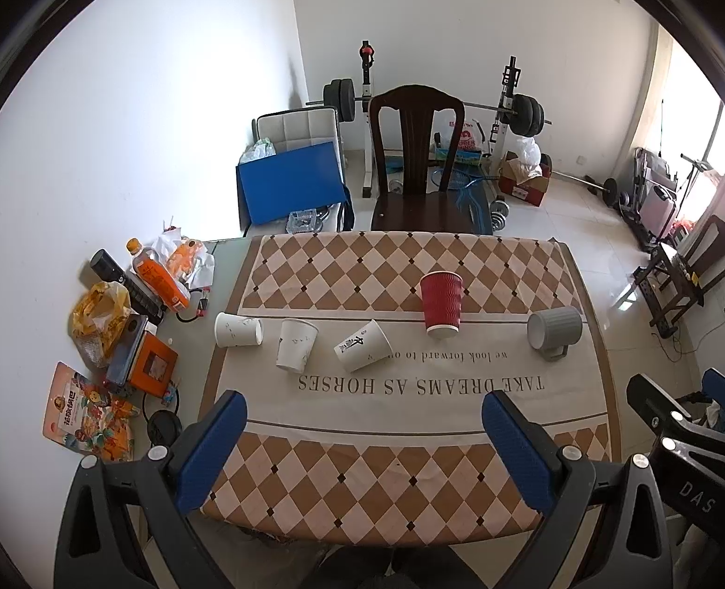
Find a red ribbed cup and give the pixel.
x=441, y=306

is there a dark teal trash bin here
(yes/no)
no

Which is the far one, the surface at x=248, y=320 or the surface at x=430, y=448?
surface at x=248, y=320

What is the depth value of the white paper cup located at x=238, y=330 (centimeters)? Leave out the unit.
53.0

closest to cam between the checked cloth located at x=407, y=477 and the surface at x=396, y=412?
checked cloth located at x=407, y=477

